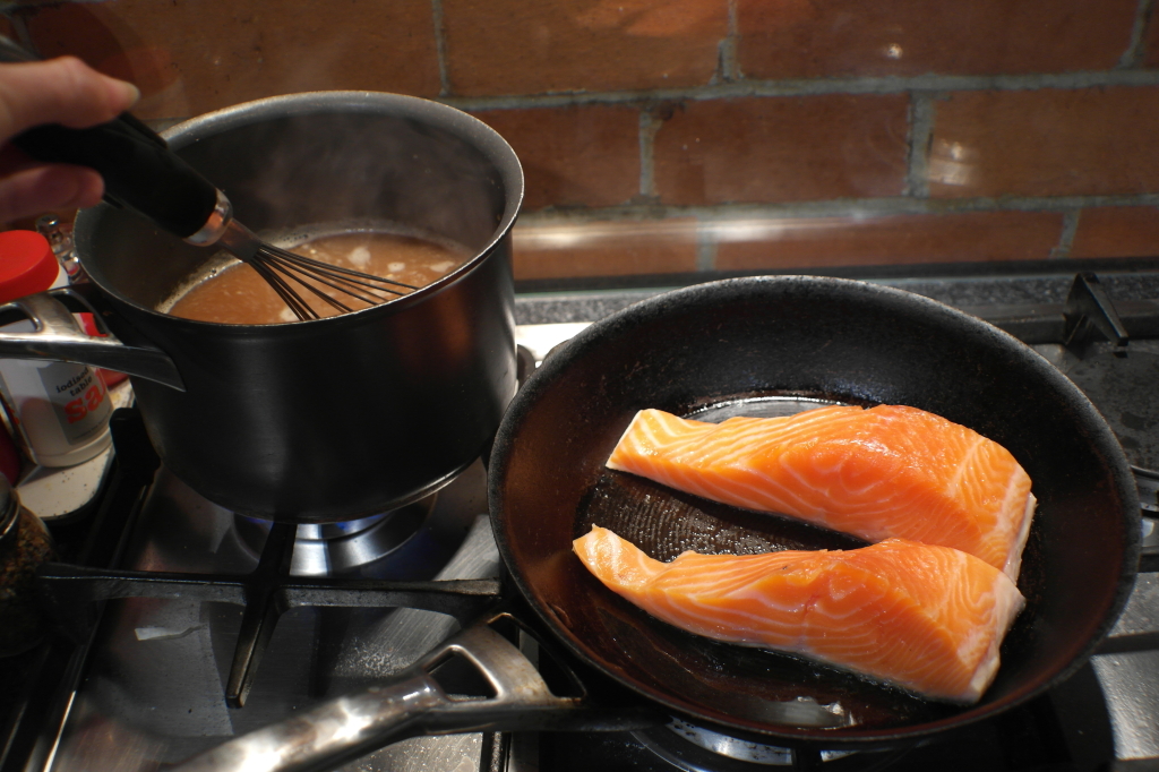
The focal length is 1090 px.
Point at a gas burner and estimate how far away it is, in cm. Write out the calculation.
Location: (750, 754)
Opposite edges: (632, 732), (908, 752)
Span in the image = √((908 - 632)² + (752 - 732)²) = 277 px
Real span ≈ 10.9 cm
Depth = focal length · real span / span in the image = 1090 · 10.9 / 277 = 42.9 cm
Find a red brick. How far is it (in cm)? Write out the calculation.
Location: (890, 240)
Opposite edges: (717, 247), (1059, 231)
Span in the image = √((1059 - 717)² + (247 - 231)²) = 342 px
Real span ≈ 21.7 cm
Depth = focal length · real span / span in the image = 1090 · 21.7 / 342 = 69.2 cm
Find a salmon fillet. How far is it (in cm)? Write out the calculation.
Location: (833, 607)
Opposite edges: (580, 558), (1004, 631)
Span in the image = √((1004 - 580)² + (631 - 558)²) = 430 px
Real span ≈ 17.7 cm
Depth = focal length · real span / span in the image = 1090 · 17.7 / 430 = 44.9 cm
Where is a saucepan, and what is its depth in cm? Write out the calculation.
Location: (661, 521)
Opposite edges: (195, 764), (1099, 417)
Span in the image = √((1099 - 195)² + (764 - 417)²) = 968 px
Real span ≈ 43.4 cm
Depth = focal length · real span / span in the image = 1090 · 43.4 / 968 = 48.9 cm
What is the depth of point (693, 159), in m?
0.646
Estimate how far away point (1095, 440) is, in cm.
46.4
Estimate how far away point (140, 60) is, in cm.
59.7
